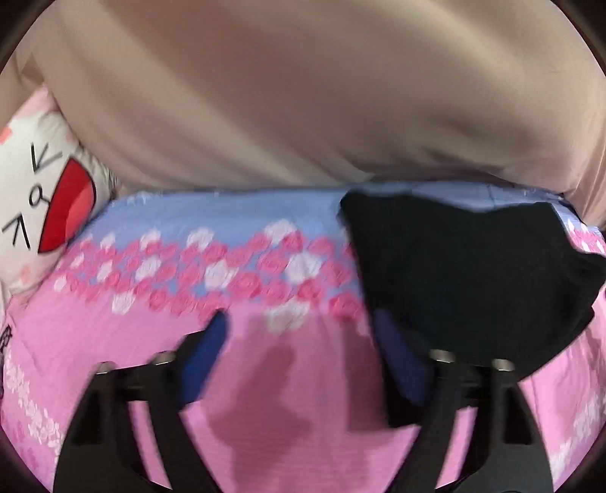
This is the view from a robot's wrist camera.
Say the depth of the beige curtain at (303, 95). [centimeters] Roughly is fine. 20
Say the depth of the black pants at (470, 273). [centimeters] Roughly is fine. 17
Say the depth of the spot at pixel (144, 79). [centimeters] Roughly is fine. 19
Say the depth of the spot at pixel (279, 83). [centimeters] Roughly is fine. 19
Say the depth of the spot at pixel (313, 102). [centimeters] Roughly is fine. 20
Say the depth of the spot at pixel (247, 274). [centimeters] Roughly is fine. 25
